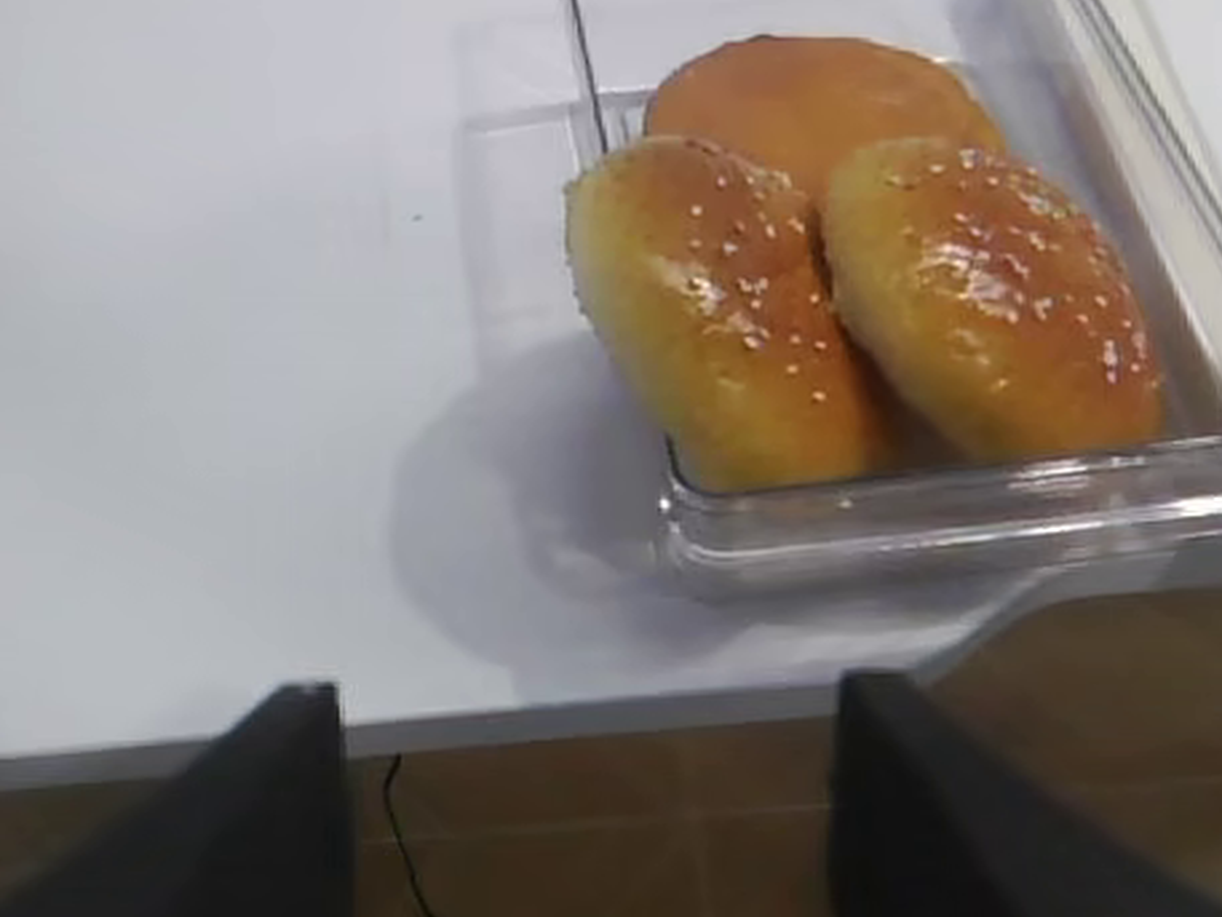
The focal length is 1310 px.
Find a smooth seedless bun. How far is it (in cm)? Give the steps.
Pixel: (816, 102)
Edges: (648, 120), (990, 120)
Size in the image = 990 - 648 = 342 px
Real size ≈ 8.8 cm
Distance from the camera = focal length · real size / size in the image = 1310 · 8.8 / 342 = 33.7 cm
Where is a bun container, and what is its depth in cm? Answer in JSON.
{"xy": [974, 509], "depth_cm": 26.0}
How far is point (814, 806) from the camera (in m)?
1.122
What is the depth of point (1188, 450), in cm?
26.4
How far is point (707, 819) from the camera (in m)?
1.120
